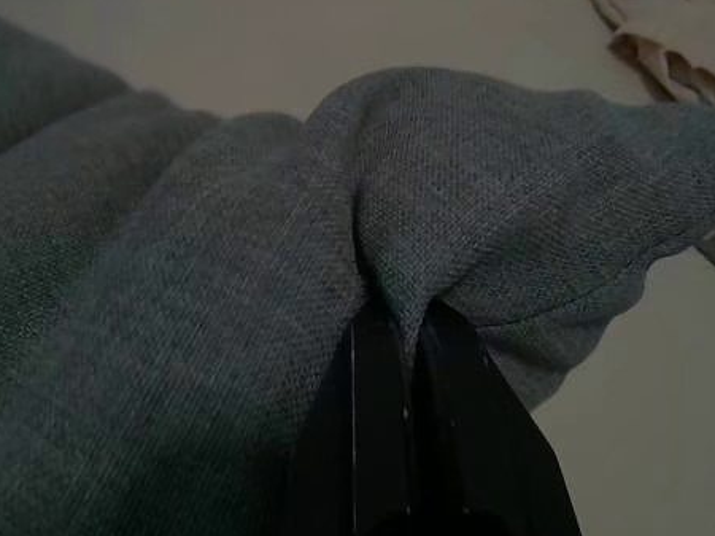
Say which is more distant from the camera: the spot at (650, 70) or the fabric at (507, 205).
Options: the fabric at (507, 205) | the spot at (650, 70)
the spot at (650, 70)
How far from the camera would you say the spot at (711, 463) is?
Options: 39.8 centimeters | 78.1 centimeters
39.8 centimeters
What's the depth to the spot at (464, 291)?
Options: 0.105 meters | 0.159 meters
0.105 meters
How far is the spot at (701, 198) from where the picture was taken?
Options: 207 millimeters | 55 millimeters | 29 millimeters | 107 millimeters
107 millimeters
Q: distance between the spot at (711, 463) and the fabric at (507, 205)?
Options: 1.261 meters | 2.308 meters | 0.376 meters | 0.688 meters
0.376 meters
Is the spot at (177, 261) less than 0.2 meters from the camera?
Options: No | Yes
Yes
